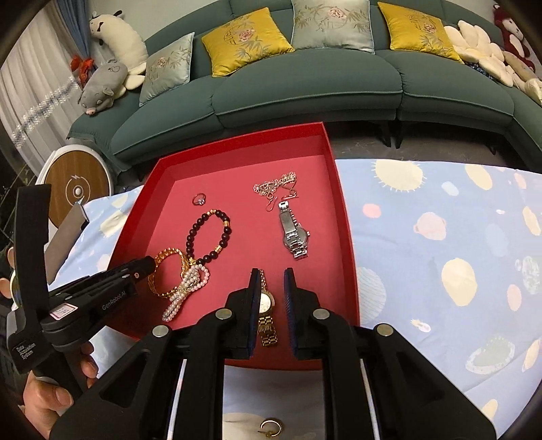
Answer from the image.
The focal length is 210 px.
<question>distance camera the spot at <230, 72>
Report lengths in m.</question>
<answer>0.810 meters.</answer>
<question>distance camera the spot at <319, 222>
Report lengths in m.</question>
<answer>0.201 meters.</answer>
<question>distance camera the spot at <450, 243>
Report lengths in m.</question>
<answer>0.145 meters.</answer>
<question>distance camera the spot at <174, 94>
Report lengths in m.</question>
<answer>0.811 meters.</answer>
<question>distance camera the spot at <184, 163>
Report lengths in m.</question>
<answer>0.279 meters.</answer>
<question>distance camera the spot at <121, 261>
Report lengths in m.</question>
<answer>0.191 meters.</answer>
